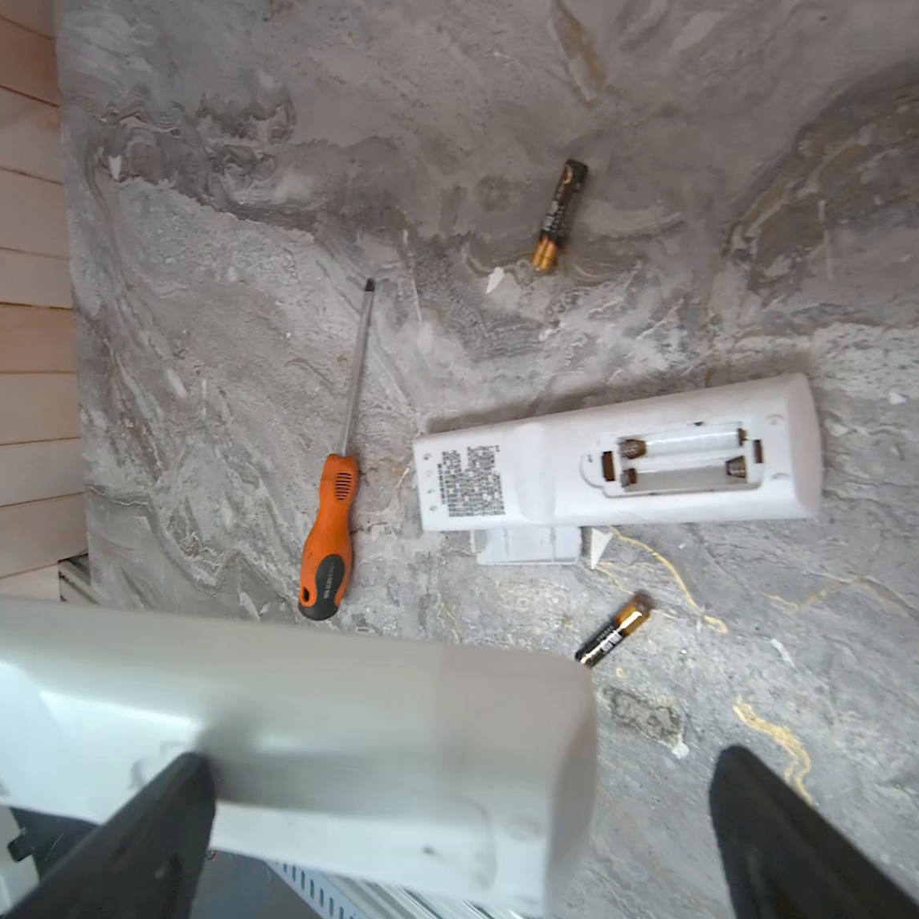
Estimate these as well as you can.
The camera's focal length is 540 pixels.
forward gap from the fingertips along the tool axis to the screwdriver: 22 centimeters
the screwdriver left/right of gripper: Left
